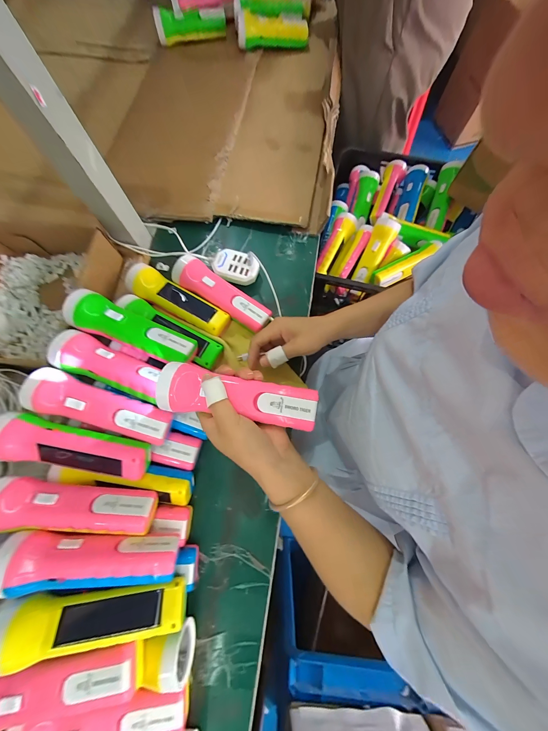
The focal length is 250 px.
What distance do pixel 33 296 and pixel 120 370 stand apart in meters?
0.245

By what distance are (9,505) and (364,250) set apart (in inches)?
27.06

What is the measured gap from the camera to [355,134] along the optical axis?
0.618 meters

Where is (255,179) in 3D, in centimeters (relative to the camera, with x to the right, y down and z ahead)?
(-3.7, -37.0, 50.2)

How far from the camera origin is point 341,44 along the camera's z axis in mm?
523

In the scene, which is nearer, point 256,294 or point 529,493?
point 529,493

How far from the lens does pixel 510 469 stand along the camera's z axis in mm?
133

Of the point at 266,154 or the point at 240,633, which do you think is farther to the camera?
the point at 266,154

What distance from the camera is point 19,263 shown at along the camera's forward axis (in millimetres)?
415

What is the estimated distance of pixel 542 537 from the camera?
0.120 meters

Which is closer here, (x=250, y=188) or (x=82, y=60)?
(x=250, y=188)

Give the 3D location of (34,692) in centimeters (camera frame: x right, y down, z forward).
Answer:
(-21.9, 29.9, 23.1)

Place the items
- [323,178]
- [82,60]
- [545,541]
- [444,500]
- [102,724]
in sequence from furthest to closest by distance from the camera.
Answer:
[82,60]
[323,178]
[102,724]
[444,500]
[545,541]

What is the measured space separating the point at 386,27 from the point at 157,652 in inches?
39.97

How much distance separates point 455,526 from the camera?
157 millimetres

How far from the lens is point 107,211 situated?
1.208ft

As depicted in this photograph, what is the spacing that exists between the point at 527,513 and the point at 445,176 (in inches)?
29.19

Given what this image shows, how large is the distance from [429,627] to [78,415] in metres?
0.389

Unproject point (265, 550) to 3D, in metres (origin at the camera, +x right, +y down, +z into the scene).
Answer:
(-0.011, 0.239, 0.326)

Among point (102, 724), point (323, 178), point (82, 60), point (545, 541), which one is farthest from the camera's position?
point (82, 60)

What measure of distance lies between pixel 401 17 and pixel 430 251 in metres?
0.410

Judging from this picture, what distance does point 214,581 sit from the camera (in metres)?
0.314

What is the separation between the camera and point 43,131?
271 mm
